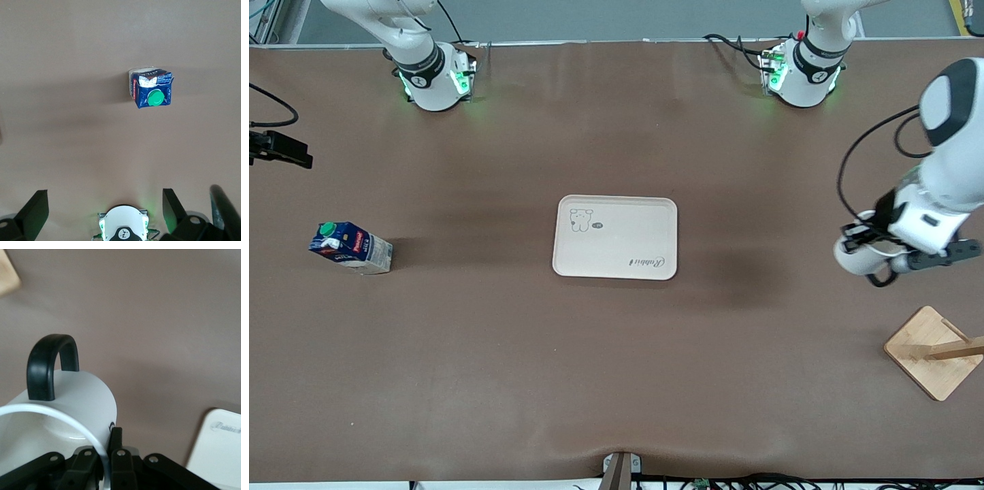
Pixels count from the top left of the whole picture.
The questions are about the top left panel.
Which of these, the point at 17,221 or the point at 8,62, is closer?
the point at 17,221

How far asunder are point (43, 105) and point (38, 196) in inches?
19.27

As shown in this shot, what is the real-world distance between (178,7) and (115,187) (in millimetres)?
589

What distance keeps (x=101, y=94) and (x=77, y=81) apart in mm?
77

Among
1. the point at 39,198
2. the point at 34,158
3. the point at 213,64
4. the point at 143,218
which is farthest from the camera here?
the point at 143,218

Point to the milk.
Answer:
(152, 89)

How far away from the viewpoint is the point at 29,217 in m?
0.117

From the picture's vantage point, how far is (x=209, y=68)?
1.840 feet

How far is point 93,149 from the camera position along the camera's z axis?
636 mm

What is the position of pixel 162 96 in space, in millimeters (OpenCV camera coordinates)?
(81, -46, 378)

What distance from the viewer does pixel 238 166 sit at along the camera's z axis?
680mm

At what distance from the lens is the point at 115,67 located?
0.550m

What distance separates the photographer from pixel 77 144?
0.627 meters

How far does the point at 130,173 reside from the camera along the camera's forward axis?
2.211 ft

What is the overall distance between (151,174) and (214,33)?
47.7 cm

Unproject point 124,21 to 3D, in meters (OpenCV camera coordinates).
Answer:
(0.010, -0.261, 0.511)

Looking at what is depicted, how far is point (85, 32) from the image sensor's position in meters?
0.516

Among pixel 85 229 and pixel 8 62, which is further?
pixel 85 229
